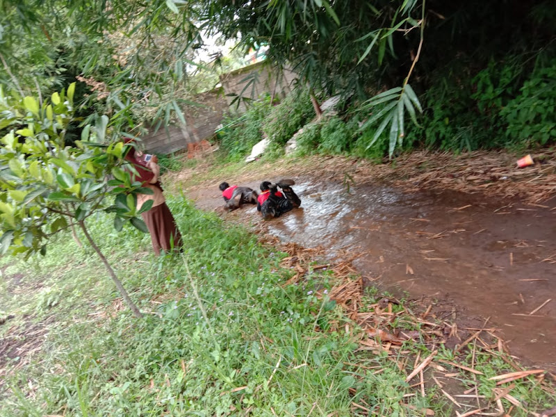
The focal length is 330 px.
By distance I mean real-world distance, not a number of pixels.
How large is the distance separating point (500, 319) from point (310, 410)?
1297mm

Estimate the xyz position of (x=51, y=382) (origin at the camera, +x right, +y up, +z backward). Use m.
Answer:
(-1.54, -1.18, -2.24)

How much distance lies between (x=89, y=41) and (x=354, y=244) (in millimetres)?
3666

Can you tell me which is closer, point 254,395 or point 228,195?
point 254,395

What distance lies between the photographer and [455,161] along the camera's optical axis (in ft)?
14.7

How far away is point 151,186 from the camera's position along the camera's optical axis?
3.45 m

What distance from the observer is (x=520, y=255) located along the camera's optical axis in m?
2.48

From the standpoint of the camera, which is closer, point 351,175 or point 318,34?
point 318,34

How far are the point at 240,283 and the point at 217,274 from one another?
34 centimetres

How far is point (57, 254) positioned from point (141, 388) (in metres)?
3.87

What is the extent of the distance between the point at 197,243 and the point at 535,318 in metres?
3.16

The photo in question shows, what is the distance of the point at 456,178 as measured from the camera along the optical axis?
4023 millimetres

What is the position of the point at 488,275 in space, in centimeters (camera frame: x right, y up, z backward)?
(152, -48, -238)

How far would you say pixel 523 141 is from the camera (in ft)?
13.2

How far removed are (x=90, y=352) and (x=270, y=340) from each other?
1.38 meters

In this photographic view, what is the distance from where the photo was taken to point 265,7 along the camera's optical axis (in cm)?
329

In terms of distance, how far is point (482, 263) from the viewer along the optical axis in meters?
2.52

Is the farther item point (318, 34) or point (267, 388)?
point (318, 34)

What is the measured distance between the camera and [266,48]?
430cm

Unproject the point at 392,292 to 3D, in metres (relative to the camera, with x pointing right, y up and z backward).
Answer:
(0.86, -0.63, -2.49)

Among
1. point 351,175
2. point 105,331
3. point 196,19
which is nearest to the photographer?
point 105,331

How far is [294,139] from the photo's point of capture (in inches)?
317

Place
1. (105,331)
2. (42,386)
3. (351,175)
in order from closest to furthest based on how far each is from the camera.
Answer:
(42,386) → (105,331) → (351,175)
